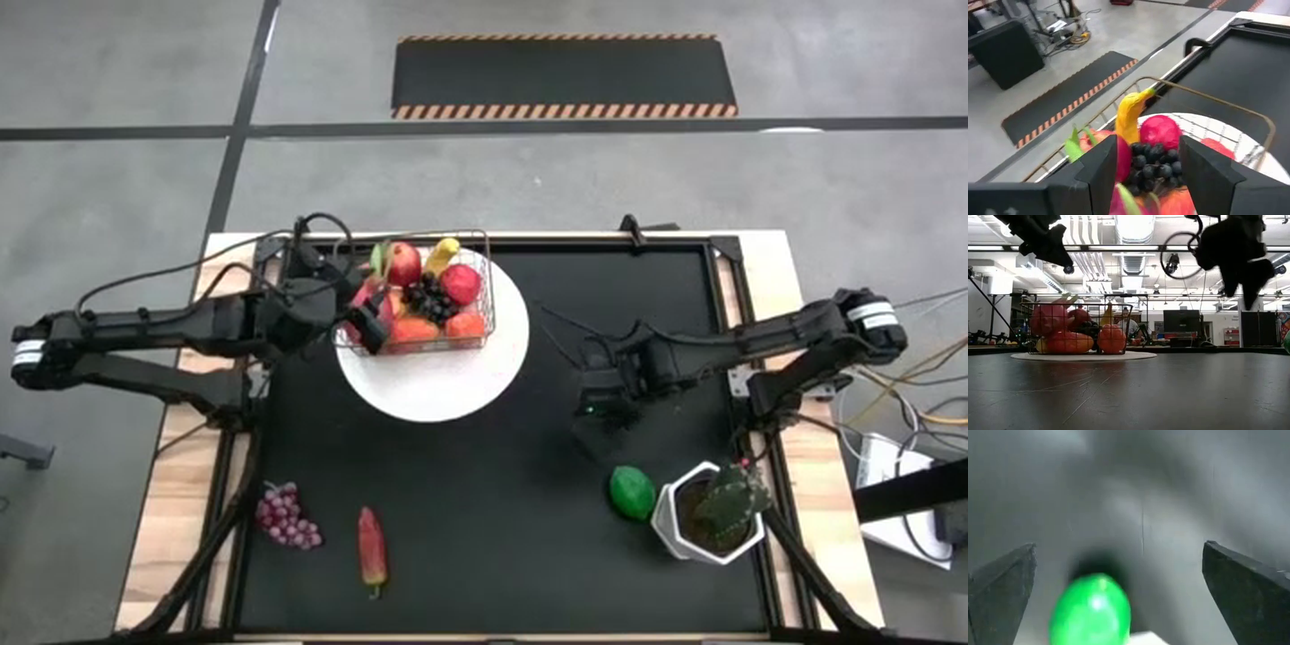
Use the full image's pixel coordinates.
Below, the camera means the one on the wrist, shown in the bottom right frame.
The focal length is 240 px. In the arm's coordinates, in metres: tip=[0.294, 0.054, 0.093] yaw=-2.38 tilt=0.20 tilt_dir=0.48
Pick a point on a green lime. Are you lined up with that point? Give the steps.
Green lime: at (1090, 610)
Spot straight below the gripper: (1137, 500)
Gap right in the picture ≈ -0.029 m
Gap up in the picture ≈ -0.077 m
Picture right, in the arm's axes = (cos(yaw), sin(yaw)) = (cos(-2.38), sin(-2.38)) = (-0.724, -0.690)
Picture up, in the arm's axes = (-sin(yaw), cos(yaw)) = (0.690, -0.724)
Move = gap right × picture right + gap up × picture up = -0.029 × (-0.724, -0.690) + (-0.077) × (0.690, -0.724) = (-0.032, 0.076) m
Target = tip + move = (0.294, 0.054) + (-0.032, 0.076) = (0.262, 0.130) m
Length of the move = √((-0.032)² + 0.076²) = 0.082 m
Lined up (within 0.02 m)? 0.082 ≥ 0.02, so no
